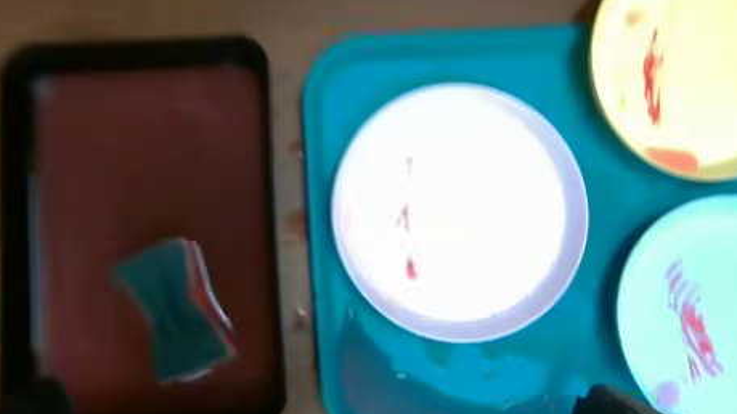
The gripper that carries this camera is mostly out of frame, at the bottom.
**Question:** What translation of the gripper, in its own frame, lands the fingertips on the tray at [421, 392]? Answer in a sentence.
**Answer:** You'd move 7.1cm right, 20.9cm down and 22.0cm forward.

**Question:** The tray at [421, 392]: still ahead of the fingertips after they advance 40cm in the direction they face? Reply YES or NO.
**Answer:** NO

